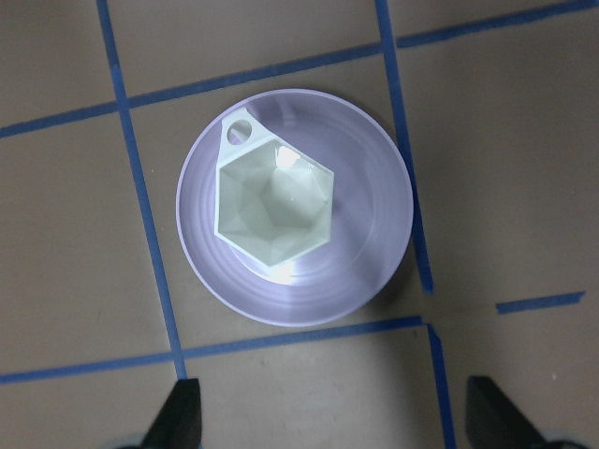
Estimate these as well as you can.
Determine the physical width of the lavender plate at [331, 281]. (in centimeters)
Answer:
20.0
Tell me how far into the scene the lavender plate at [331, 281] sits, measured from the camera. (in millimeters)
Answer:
386
